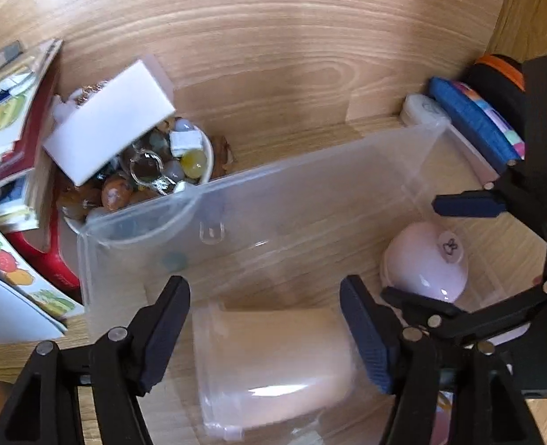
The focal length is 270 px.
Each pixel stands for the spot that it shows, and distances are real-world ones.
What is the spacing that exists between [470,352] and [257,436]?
0.416 feet

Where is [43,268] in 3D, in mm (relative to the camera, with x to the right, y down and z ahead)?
(-131, 28, 113)

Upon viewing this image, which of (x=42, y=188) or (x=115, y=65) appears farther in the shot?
(x=115, y=65)

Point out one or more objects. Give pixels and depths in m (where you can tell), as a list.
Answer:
- white box (111, 127): 0.113 m
- frosted cup (271, 366)
- clear plastic bin (309, 172)

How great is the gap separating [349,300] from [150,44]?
0.639 feet

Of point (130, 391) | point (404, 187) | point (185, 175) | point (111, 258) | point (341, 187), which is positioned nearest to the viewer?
point (130, 391)

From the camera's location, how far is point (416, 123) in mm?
273

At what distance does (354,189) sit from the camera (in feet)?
0.627

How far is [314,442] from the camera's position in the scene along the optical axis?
0.124m

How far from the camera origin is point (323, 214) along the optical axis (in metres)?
0.202

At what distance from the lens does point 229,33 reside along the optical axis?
0.161 m

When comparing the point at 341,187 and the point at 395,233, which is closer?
the point at 341,187

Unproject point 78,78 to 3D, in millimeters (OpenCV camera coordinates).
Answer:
(-136, -99, 135)

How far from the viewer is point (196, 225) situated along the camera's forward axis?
15.1cm

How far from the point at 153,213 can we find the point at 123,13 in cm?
13.4

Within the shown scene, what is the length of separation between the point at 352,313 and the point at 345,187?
0.103m

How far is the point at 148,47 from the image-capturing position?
0.145 metres

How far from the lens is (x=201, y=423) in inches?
4.98
